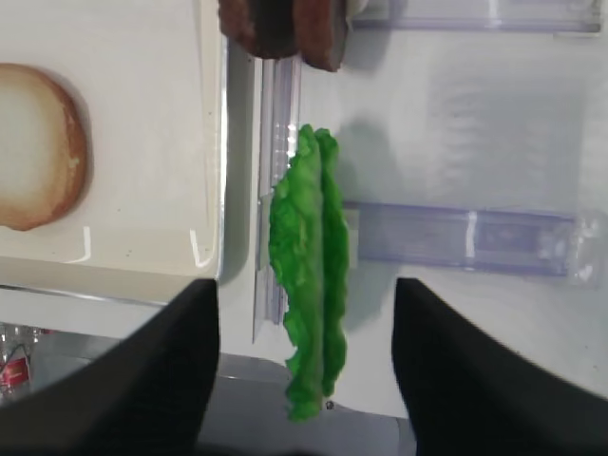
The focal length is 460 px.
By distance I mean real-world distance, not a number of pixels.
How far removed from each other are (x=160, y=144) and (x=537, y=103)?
0.21 m

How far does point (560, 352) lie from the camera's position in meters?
0.26

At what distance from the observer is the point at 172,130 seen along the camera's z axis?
0.27 m

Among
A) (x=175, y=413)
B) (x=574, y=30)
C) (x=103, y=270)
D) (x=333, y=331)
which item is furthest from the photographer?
(x=103, y=270)

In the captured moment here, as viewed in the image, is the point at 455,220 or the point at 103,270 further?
the point at 103,270

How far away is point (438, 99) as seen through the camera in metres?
0.25

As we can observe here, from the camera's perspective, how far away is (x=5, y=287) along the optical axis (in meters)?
0.28

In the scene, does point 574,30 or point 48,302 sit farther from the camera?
point 48,302

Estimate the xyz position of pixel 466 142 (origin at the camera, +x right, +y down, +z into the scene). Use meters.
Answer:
(0.086, -0.038, 0.249)

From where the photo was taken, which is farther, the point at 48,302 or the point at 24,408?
the point at 48,302

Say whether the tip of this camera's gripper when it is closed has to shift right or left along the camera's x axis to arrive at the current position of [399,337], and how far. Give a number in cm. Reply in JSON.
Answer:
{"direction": "right", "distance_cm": 2.3}

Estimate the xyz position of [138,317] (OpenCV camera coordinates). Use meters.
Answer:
(-0.107, 0.066, 0.296)

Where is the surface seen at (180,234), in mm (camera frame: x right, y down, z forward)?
(-77, 12, 281)

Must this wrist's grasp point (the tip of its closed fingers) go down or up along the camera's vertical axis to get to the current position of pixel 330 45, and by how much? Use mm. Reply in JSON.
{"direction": "up", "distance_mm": 89}

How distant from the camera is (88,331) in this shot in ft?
1.00

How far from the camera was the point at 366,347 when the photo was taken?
0.914 feet

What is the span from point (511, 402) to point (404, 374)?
0.05 metres

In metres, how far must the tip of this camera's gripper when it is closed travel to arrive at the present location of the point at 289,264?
0.04

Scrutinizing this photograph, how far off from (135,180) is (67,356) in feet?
1.39

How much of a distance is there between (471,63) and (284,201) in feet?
0.46

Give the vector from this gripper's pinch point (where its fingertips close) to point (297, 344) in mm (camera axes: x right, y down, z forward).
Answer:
(-3, 19, 36)

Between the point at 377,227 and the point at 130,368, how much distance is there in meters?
0.20

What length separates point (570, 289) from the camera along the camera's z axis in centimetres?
25.4

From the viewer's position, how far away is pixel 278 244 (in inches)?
6.72

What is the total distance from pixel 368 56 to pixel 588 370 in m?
0.21

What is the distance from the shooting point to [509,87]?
0.792 ft

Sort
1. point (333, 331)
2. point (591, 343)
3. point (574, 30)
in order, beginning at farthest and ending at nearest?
1. point (591, 343)
2. point (574, 30)
3. point (333, 331)
